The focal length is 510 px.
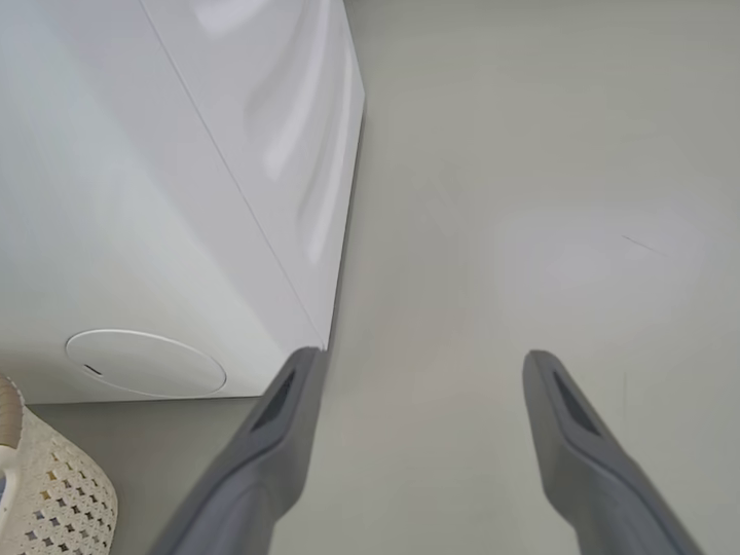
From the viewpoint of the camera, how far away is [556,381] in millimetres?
94

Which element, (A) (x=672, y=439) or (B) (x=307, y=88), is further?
(B) (x=307, y=88)

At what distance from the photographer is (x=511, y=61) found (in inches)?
27.51

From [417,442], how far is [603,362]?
0.16m

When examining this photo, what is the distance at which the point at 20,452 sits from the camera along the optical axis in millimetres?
296

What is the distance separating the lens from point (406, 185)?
1.900ft

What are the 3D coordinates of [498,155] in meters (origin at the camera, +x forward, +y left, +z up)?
(0.579, -0.147, 0.138)

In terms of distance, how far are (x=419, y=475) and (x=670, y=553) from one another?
330 mm

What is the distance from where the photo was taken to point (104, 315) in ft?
1.07

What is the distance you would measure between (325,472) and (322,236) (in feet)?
0.65

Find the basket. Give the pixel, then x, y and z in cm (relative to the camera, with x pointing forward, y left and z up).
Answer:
[60,518], at (32.6, 20.0, -15.6)

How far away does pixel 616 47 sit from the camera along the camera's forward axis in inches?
26.30

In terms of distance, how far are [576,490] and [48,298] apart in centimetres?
33.0

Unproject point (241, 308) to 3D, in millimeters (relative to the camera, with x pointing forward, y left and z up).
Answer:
(311, 77, -19)

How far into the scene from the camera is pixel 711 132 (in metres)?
0.53

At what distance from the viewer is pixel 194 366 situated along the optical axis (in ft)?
1.22

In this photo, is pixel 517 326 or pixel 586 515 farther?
pixel 517 326

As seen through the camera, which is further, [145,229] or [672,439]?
[672,439]
